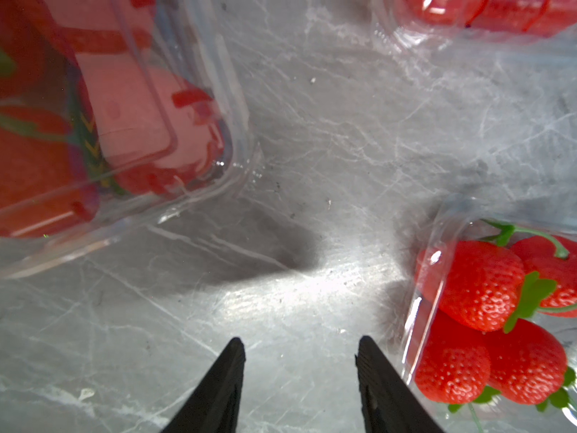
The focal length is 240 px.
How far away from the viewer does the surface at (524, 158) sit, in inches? The camera is 4.7 in from the surface at (524, 158).
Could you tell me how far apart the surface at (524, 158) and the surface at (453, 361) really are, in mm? 105 mm
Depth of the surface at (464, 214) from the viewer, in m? Roughly 0.125 m from the viewpoint.
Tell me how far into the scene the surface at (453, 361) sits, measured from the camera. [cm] It's about 11.2 cm away.
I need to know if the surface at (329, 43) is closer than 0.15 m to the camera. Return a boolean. true
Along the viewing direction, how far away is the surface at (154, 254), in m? I'd say 0.116 m.
